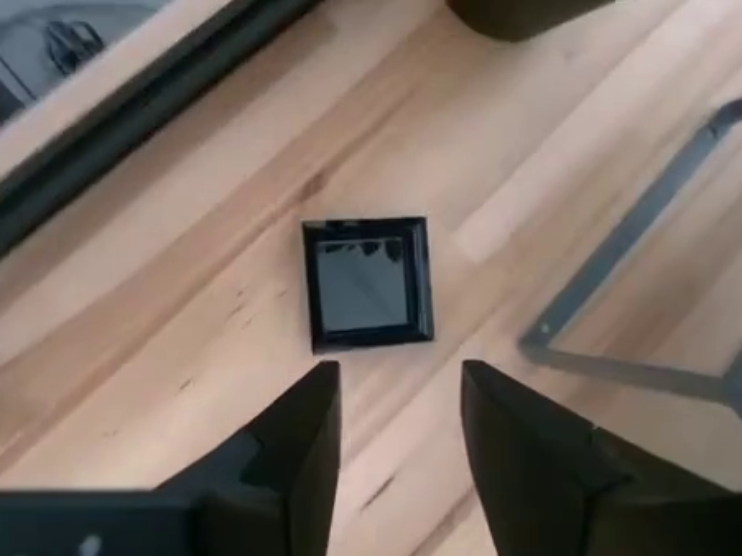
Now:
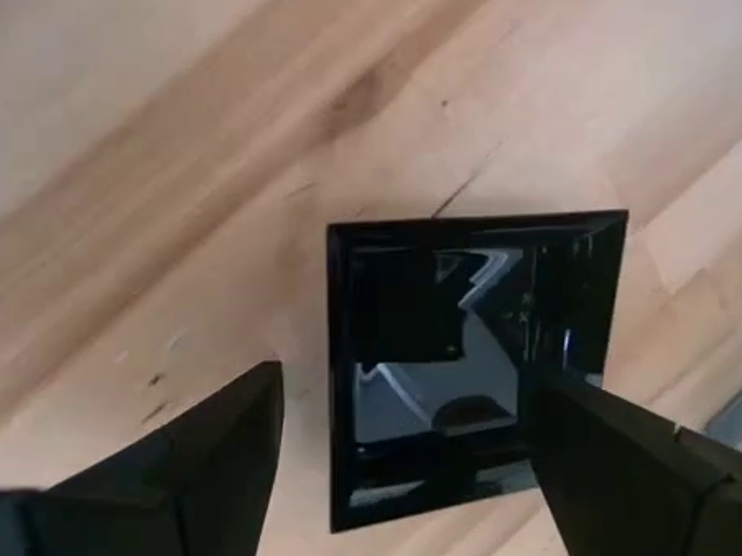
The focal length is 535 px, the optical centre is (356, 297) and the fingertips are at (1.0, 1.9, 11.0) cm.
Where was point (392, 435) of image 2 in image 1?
[344, 328]
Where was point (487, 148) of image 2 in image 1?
[373, 195]
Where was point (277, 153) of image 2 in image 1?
[281, 208]
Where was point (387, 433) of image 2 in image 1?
[342, 326]
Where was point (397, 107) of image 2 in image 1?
[332, 184]
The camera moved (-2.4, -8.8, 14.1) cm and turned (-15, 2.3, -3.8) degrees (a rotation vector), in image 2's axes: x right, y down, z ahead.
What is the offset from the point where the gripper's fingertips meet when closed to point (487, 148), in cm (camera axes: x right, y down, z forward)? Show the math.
In image 1: (373, 195)
Lens distortion: small
With the camera's turn undone = (373, 195) rotated by (15, -2.3, 3.8) degrees = (364, 39)
Disparity in x = 364 - 487 = -123 px
Pixels from centre = 364 - 356 = 8 px
Depth = (focal length * move right - pixels from centre * move ahead) / disparity = (535 * (-2.4) - 8 * 14.1) / (-123) = (-1284 - 112.8) / (-123) = -1396.8 / (-123) = 11.4 cm
Right of the camera = (x - centre x) * depth / focal length = (487 - 356) * 11.4 / 535 = 2.8 cm
Down from the camera = (y - centre y) * depth / focal length = (148 - 297) * 11.4 / 535 = -3.2 cm
Offset = (right, down, depth) - fingertips = (2.8, -3.2, 11.4) - (1.0, 1.9, 11.0) = (1.8, -5.1, 0.4) cm
Between the fingers? no
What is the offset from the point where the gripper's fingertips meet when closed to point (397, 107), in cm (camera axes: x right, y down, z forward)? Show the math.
In image 1: (332, 184)
Lens distortion: small
With the camera's turn undone = (332, 184) rotated by (15, -2.3, 3.8) degrees = (320, 23)
Disparity in y = 23 - 107 = -84 px
Pixels from centre = 23 - 297 = -274 px
Depth = (focal length * move down - pixels from centre * move ahead) / disparity = (535 * (-8.8) - (-274) * 14.1) / (-84) = (-4708 - (-3863.4)) / (-84) = -844.6 / (-84) = 10.1 cm
Right of the camera = (x - centre x) * depth / focal length = (397 - 356) * 10.1 / 535 = 0.8 cm
Down from the camera = (y - centre y) * depth / focal length = (107 - 297) * 10.1 / 535 = -3.6 cm
Offset = (right, down, depth) - fingertips = (0.8, -3.6, 10.1) - (1.0, 1.9, 11.0) = (-0.2, -5.5, -0.9) cm
Between the fingers? no
